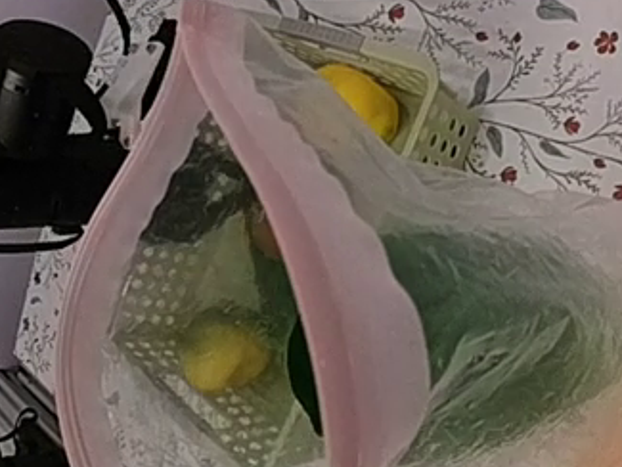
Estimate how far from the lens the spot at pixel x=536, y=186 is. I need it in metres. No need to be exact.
0.40 m.
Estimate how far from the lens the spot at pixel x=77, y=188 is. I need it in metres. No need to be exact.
0.38 m.
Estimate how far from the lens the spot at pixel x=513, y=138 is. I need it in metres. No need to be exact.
0.41 m.
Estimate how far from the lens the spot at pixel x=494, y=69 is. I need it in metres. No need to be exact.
0.43 m.
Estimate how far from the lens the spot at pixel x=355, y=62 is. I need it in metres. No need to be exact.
0.42 m.
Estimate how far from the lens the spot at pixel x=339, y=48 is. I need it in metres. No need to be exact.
0.41 m.
